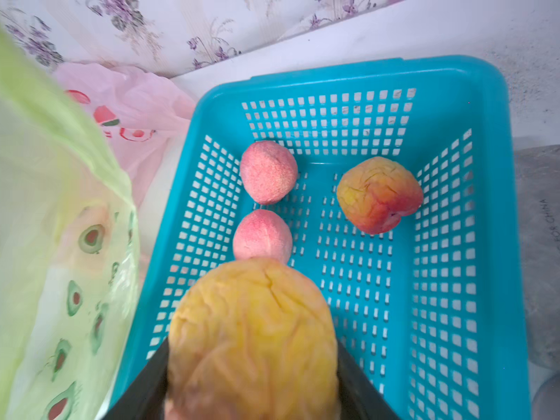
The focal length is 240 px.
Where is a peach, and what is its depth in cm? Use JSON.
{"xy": [253, 335], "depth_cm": 7.1}
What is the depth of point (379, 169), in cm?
21.8
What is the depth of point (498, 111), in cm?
15.9
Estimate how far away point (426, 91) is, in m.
0.206
